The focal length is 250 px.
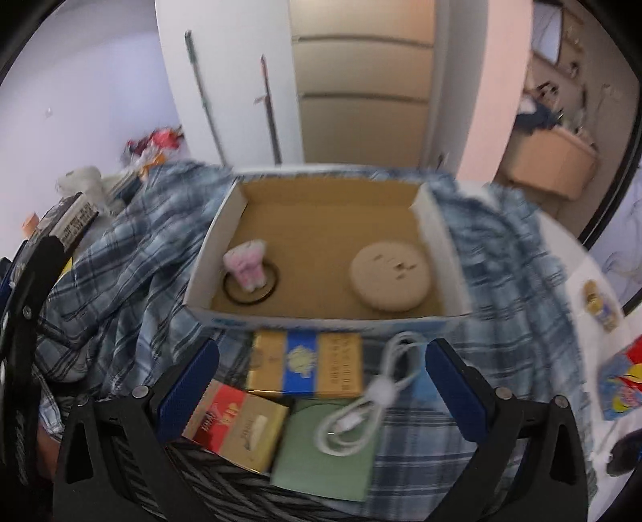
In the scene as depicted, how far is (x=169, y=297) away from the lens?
239 mm

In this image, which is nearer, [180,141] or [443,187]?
[443,187]

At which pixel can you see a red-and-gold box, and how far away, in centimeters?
[237, 426], 13.9 centimeters

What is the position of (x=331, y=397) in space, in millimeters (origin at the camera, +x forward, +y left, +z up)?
(167, -8, -97)

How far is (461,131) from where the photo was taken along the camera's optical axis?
95.2 centimetres

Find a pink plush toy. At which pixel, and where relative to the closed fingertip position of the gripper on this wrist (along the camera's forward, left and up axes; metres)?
(247, 265), offset (0.103, 0.071, 0.039)

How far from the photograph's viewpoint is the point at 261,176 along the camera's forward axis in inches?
14.41

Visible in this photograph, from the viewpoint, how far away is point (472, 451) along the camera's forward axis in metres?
0.135

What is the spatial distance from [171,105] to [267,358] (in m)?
3.653

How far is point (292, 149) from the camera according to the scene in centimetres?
152.4

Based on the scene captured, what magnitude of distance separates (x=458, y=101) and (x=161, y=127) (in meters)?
3.299

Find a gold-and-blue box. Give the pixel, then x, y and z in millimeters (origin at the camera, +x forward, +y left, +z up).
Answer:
(305,366), at (176, 11, -74)

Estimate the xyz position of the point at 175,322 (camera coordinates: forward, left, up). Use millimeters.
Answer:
(220, 149, -56)

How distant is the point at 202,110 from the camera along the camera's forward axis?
1268 millimetres

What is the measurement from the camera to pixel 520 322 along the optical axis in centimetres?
19.0

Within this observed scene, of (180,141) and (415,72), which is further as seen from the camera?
(180,141)

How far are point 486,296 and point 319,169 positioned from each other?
1.025 ft

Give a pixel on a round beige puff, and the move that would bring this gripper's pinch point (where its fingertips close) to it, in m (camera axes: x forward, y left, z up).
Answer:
[391,275], offset (0.101, -0.068, 0.029)

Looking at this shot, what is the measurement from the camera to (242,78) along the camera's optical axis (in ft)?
3.638

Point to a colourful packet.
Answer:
(620, 378)

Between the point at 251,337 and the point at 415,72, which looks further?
the point at 415,72

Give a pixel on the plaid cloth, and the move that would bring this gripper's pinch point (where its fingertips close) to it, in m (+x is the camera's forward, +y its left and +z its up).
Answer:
[514, 281], offset (0.092, -0.225, 0.021)

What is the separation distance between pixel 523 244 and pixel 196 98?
180.3cm
